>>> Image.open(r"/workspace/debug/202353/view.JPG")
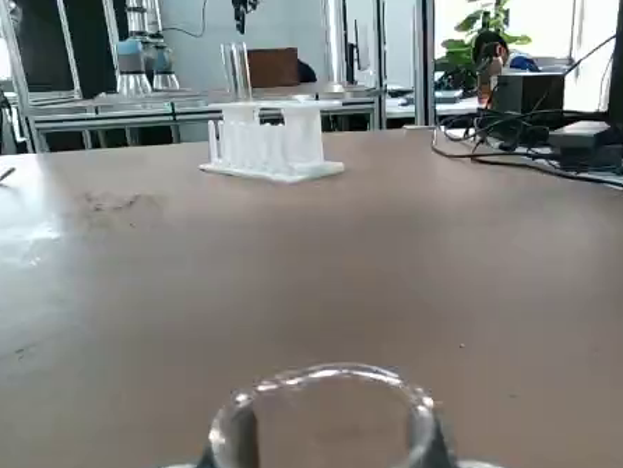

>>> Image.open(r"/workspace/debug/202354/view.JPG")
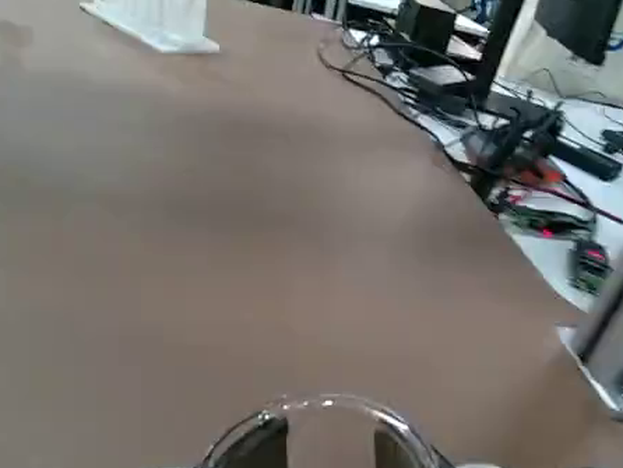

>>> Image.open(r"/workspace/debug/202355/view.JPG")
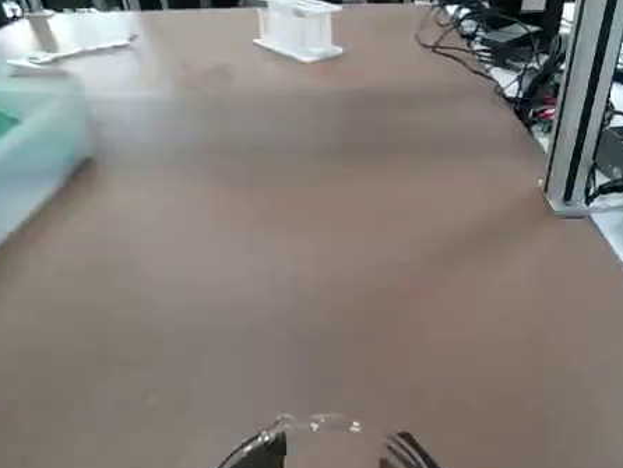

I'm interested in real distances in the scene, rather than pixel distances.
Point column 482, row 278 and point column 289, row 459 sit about 11 in from each other.
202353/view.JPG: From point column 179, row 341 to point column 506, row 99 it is 37 in.
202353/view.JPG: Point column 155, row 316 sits 13 in from the camera.
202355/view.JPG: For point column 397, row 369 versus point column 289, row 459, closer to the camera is point column 289, row 459.
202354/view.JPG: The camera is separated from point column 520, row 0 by 36 in.
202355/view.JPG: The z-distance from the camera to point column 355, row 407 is 16 in.
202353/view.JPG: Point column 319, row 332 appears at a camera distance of 11 in.
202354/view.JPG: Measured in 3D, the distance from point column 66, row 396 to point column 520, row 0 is 37 in.
